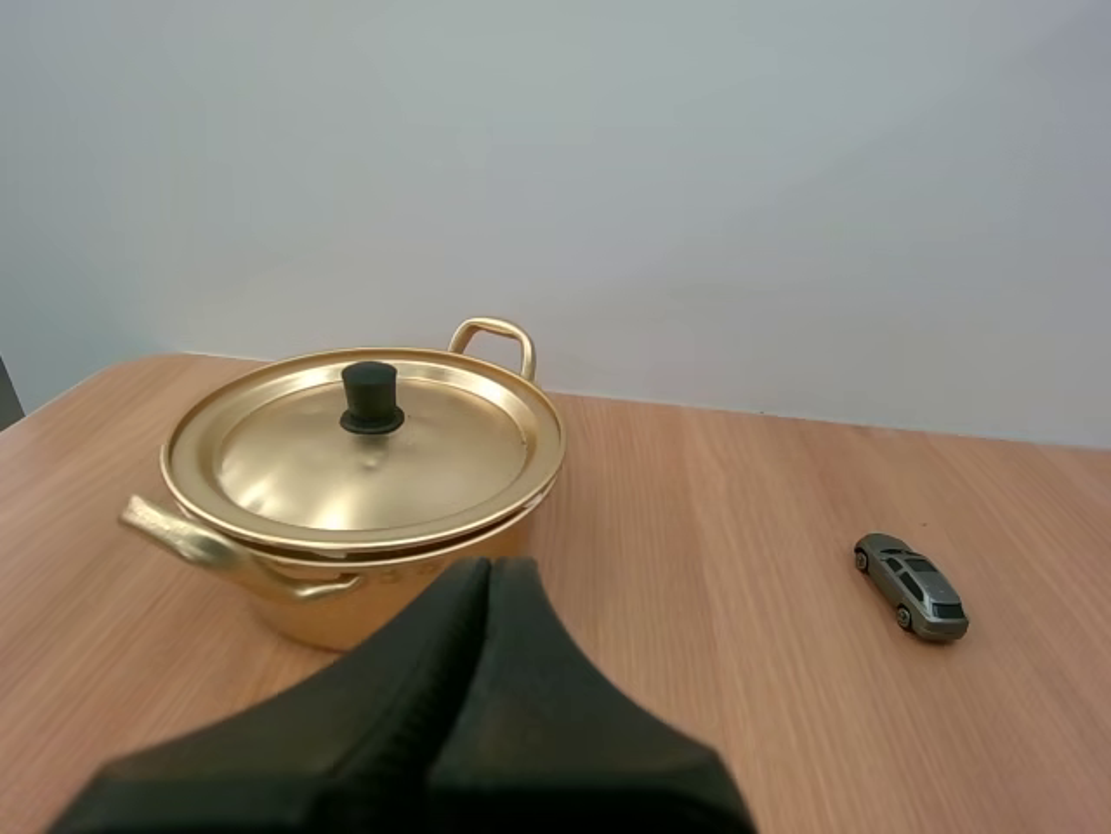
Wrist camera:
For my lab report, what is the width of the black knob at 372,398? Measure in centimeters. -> roughly 2.0 centimeters
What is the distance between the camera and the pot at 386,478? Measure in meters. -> Close to 0.263 meters.
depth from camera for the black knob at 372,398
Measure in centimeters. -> The camera is 27.8 centimeters from the black knob at 372,398.
